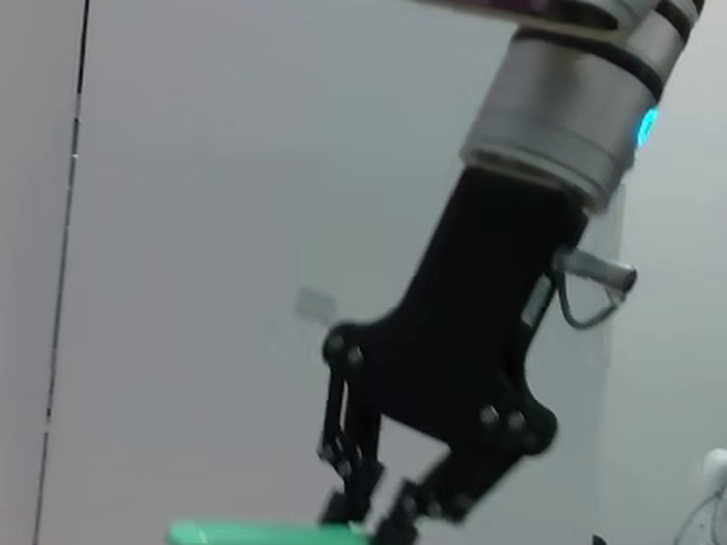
estimated depth of the spot at pixel (443, 538) ... 808 millimetres
depth at the spot at pixel (383, 45) ... 844 millimetres
viewer distance to the spot at pixel (78, 339) ... 874 millimetres
far object the spot at pixel (650, 472) vs the spot at pixel (188, 134) ... the spot at pixel (650, 472)
depth to the spot at pixel (640, 445) ... 2526 millimetres
the spot at pixel (650, 346) range from camera ... 2533 millimetres
